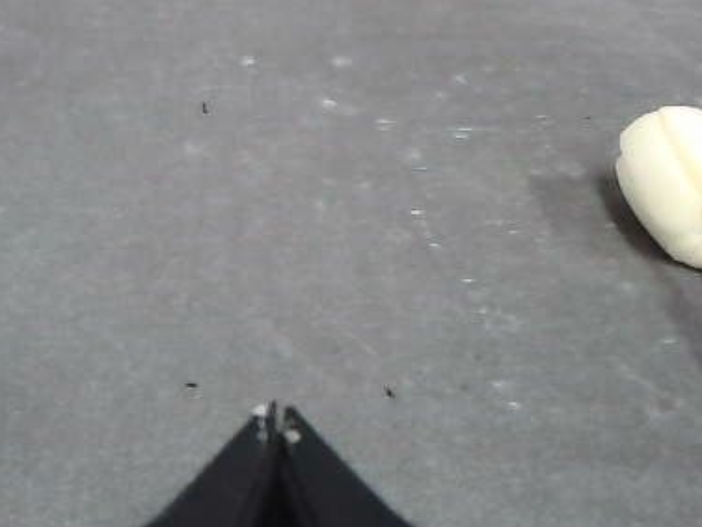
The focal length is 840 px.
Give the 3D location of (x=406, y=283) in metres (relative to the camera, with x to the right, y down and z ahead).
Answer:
(0.024, 0.009, 0.370)

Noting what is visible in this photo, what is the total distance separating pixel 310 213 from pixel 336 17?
0.289 metres

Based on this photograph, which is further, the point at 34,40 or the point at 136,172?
the point at 34,40

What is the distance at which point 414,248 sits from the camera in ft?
1.290

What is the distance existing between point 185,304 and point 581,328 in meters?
0.162

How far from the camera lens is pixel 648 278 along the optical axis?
0.391 meters

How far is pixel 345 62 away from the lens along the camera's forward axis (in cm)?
57.6

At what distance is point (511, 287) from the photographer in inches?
14.74

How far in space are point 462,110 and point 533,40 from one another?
146 mm

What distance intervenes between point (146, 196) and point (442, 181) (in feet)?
0.504

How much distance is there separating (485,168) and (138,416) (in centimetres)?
25.0

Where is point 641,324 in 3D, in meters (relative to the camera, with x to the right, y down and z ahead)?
(0.119, 0.025, 0.361)

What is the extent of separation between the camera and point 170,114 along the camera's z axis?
49.0 cm

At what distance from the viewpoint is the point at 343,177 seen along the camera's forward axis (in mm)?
444

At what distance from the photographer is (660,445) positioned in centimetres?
30.4

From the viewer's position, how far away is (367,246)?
0.391m

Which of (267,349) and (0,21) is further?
(0,21)

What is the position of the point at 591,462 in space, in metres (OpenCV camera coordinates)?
(0.080, 0.067, 0.293)

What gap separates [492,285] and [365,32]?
0.315m

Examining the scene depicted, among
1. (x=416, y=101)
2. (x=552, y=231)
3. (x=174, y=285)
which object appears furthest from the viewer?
(x=416, y=101)

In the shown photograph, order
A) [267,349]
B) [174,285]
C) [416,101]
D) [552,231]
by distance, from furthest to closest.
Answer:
[416,101] > [552,231] > [174,285] > [267,349]

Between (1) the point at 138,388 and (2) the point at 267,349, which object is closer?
(1) the point at 138,388

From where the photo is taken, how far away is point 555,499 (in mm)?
278
